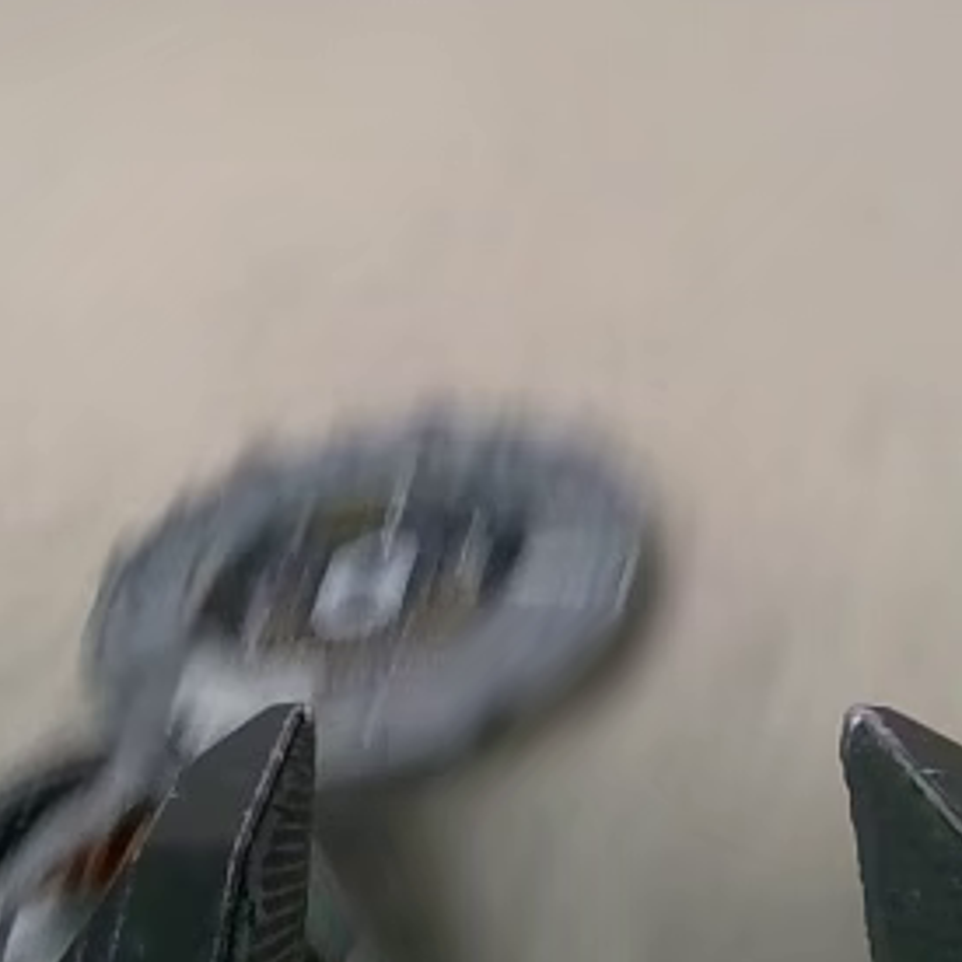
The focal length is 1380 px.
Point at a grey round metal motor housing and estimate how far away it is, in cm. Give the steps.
Location: (418, 578)
Opposite edges: (94, 665), (641, 546)
Size in pixels = sqrt((641 - 94)**2 + (665 - 546)**2) = 560 px
Physical size ~ 8.6 cm
Depth = focal length * physical size / size in pixels = 1380 * 8.6 / 560 = 21.2 cm
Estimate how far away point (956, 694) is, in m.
0.178
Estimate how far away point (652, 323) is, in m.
0.249
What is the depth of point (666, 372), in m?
0.240
